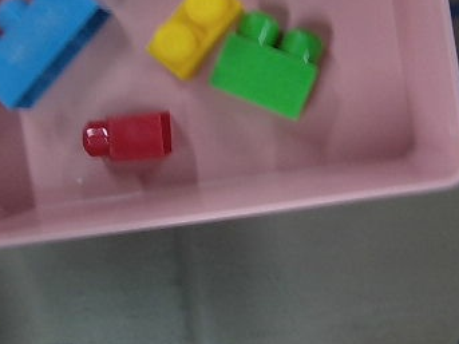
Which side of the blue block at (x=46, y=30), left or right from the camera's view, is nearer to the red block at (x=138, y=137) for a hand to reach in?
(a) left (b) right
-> b
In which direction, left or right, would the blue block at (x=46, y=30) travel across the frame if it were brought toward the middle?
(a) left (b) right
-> b
